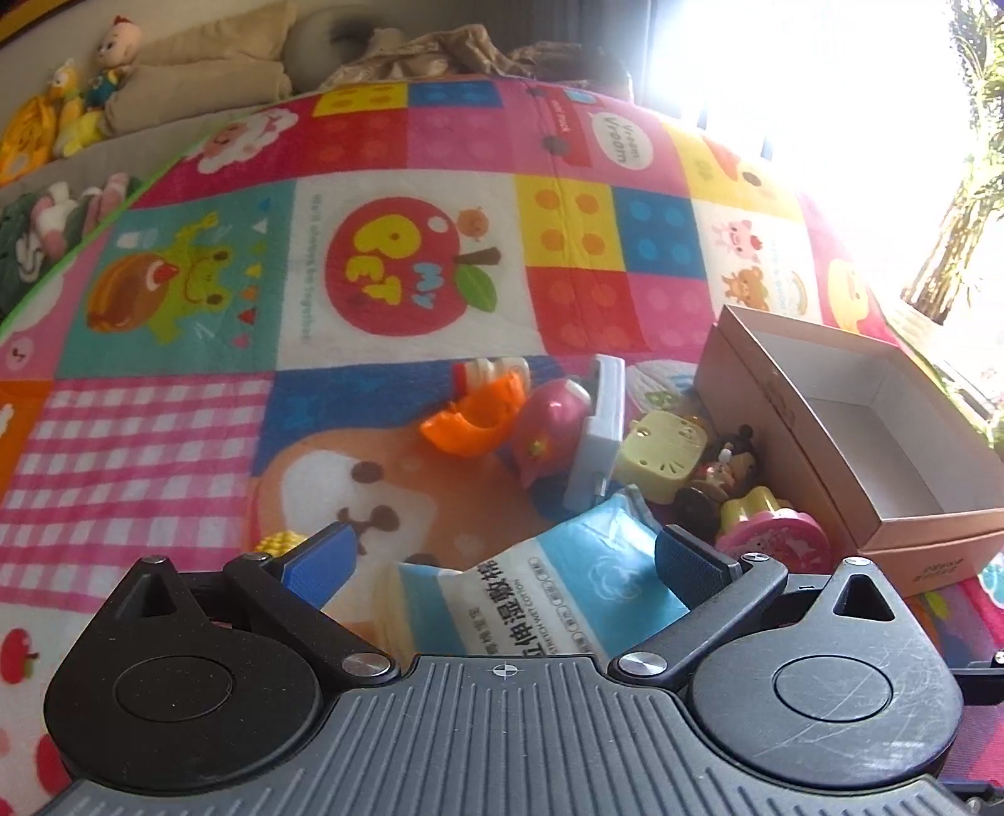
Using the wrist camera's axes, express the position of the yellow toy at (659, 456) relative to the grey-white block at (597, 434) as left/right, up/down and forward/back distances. Right 3.8 centimetres, down 1.2 centimetres, forward 2.4 centimetres
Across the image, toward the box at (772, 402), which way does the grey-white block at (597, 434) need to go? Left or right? Right
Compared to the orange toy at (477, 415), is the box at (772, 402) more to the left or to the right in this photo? Right
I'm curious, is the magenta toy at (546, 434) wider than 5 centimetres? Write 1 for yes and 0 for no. 0
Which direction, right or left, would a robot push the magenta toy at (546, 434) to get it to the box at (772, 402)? Right
